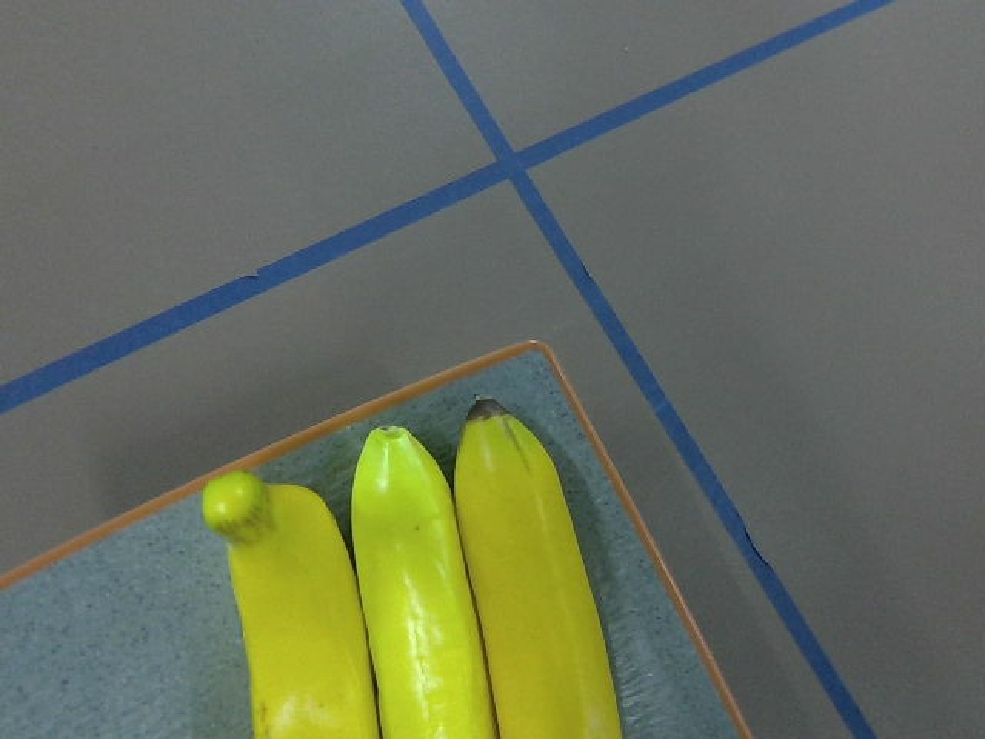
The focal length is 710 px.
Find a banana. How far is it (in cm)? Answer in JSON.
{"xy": [293, 573], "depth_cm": 20.5}
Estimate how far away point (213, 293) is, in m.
0.303
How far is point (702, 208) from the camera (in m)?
0.376
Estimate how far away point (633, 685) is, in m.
0.256
